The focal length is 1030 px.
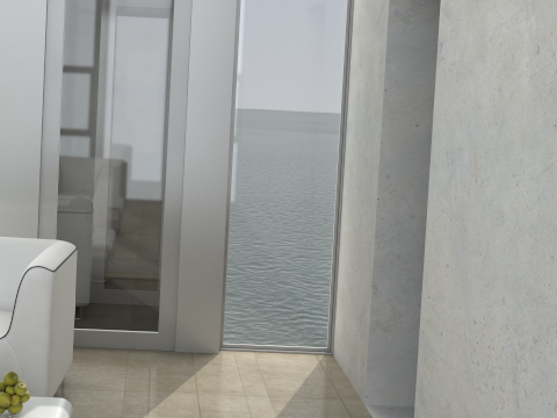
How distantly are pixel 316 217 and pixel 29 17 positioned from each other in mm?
1977

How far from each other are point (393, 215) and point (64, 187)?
6.13 feet

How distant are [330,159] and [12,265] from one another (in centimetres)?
195

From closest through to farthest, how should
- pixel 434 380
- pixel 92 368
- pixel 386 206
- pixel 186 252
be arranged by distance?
pixel 434 380 → pixel 386 206 → pixel 92 368 → pixel 186 252

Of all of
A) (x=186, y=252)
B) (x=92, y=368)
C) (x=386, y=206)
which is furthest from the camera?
(x=186, y=252)

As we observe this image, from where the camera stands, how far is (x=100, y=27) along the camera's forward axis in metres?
5.61

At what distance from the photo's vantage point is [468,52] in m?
3.69

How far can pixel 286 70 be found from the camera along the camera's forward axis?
584cm

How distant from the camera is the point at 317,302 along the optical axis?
6.04m

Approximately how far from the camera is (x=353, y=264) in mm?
5565

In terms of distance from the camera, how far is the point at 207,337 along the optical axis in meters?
5.87

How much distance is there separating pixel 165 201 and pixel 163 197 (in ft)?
0.08

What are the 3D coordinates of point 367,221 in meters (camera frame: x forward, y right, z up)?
(5.25, 0.44, -0.06)

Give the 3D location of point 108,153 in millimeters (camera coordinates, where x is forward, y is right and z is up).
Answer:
(5706, -951, 307)

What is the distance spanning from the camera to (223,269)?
592 centimetres

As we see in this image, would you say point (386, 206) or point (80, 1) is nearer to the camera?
point (386, 206)

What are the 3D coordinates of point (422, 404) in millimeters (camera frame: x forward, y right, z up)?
(4133, 554, -755)

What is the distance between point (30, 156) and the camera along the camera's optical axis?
221 inches

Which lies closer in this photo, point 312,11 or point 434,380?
point 434,380

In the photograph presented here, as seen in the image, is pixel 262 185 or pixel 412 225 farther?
pixel 262 185

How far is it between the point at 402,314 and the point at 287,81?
1524 millimetres

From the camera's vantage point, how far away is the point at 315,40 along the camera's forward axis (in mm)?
5844

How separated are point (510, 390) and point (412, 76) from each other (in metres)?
2.15
